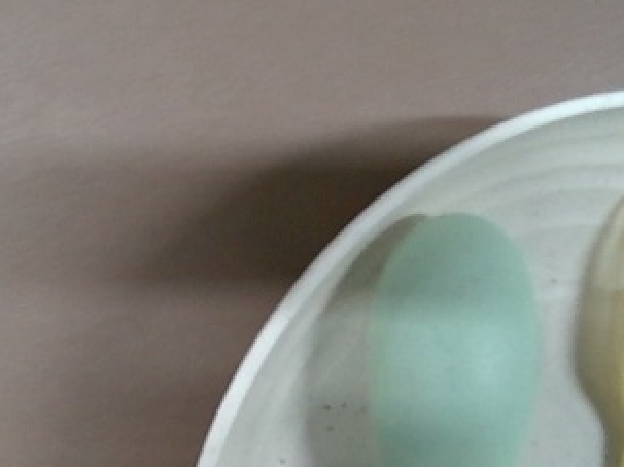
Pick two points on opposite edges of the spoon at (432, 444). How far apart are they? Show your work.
Actual span ≈ 3.0 cm
Edges: (378, 444), (522, 446)
Span in the image = √((522 - 378)² + (446 - 444)²) = 144 px
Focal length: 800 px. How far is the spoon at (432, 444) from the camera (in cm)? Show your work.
Depth = focal length × actual span / span in the image = 800 × 3.0 / 144 = 16.7 cm
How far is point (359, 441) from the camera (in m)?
0.165
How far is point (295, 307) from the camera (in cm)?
14.4
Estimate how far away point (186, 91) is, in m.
0.175
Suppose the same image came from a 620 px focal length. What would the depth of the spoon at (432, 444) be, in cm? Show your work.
Depth = focal length × actual span / span in the image = 620 × 3.0 / 144 = 12.9 cm
